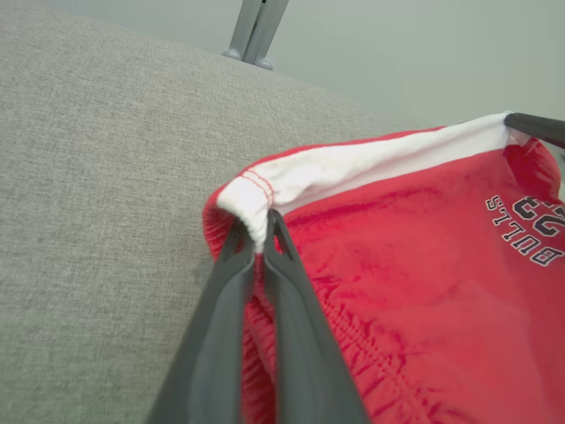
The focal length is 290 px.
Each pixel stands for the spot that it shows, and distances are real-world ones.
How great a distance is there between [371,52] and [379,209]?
554mm

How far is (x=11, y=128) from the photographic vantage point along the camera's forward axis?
122 mm

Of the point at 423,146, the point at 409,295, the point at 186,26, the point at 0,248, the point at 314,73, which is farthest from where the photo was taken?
the point at 314,73

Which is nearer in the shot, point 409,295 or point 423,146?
point 409,295

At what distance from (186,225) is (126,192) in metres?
0.03

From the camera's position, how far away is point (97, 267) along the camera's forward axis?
0.11 metres

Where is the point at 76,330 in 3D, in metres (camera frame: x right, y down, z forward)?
(-0.072, 0.042, 0.093)

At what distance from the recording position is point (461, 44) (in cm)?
63.4

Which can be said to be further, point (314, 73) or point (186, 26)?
point (314, 73)

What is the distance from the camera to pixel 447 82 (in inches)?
28.05

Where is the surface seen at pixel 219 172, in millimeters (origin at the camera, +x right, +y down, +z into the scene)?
(-36, -22, 162)

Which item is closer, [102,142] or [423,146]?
[102,142]

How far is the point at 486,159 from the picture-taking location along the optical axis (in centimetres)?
23.8

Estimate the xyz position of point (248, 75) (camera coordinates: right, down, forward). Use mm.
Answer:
(-31, -125, 256)

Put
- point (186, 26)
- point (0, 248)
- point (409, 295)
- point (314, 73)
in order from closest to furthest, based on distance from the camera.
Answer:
point (0, 248)
point (409, 295)
point (186, 26)
point (314, 73)

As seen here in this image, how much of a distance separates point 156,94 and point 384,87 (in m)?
0.64

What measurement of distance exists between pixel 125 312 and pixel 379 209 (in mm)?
145

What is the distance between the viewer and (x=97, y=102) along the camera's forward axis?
0.15 meters

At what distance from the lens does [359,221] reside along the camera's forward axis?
0.558ft

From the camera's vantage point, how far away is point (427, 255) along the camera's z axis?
183 millimetres

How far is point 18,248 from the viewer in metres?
0.10

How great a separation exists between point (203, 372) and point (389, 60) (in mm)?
721

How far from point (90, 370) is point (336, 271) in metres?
0.11
